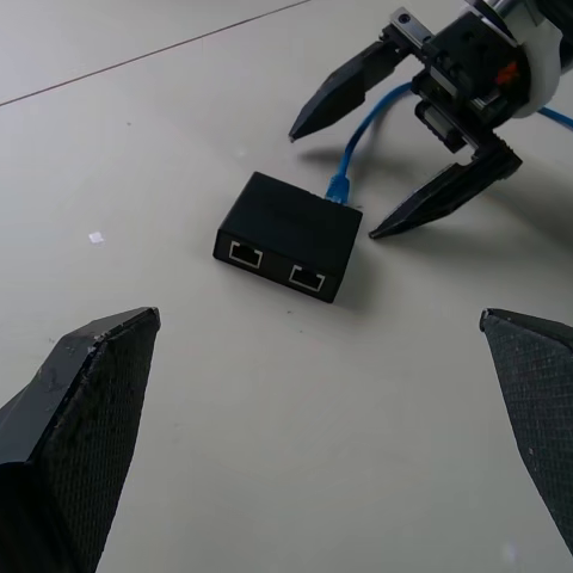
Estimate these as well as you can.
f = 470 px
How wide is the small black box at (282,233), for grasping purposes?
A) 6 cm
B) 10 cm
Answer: A
